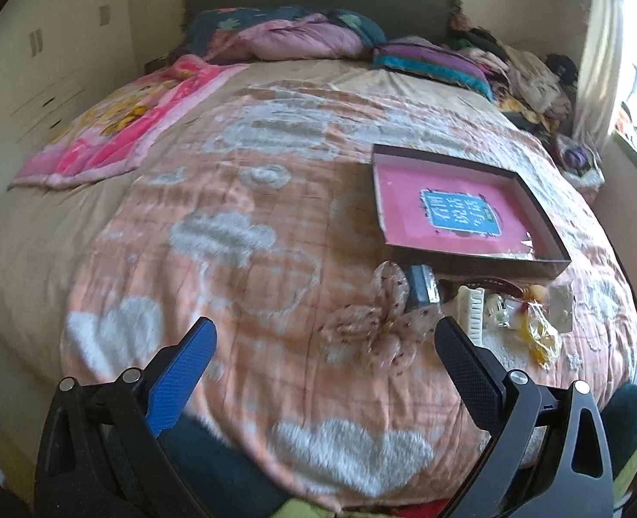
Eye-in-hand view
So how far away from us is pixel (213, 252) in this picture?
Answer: 29.2 cm
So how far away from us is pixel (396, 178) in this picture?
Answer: 40.0 cm
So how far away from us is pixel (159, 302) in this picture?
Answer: 24.8 cm
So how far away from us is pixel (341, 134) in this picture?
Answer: 48.0 cm
